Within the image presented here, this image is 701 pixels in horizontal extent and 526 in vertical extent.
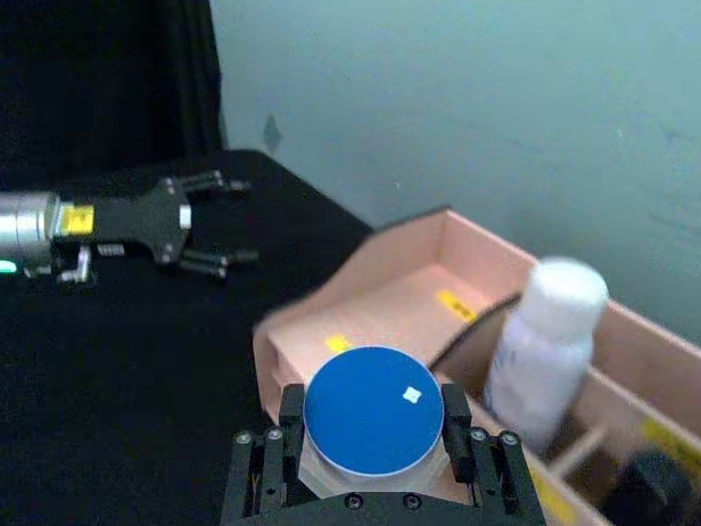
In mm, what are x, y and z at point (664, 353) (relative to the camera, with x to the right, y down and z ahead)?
(186, 54, 263)

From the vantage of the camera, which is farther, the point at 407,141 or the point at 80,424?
the point at 407,141

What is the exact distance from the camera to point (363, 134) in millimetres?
592

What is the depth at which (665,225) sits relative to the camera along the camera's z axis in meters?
0.330

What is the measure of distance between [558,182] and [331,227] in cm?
31.8

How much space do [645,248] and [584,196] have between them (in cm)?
6.2

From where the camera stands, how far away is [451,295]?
14.67 inches

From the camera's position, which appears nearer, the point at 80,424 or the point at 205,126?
the point at 80,424

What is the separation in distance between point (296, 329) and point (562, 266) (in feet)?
0.620

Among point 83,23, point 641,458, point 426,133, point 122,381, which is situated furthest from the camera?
point 83,23

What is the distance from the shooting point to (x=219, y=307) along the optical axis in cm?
47.4

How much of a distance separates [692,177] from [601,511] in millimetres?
229

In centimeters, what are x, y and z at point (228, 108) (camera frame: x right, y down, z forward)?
(-25.5, -32.2, 93.1)

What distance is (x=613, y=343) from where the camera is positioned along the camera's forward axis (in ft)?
0.941

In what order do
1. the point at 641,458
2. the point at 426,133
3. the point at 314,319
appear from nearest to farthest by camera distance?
the point at 641,458 < the point at 314,319 < the point at 426,133

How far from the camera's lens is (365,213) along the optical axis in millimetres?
645

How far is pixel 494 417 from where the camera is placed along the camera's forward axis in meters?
0.253

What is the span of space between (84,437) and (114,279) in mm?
209

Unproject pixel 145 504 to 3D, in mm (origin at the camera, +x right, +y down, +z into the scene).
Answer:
(-140, 165, 304)

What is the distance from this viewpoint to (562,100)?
1.187 feet

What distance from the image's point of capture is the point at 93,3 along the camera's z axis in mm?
750

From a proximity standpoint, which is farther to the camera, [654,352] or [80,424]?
[80,424]

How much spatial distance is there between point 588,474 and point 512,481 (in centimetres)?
18.8
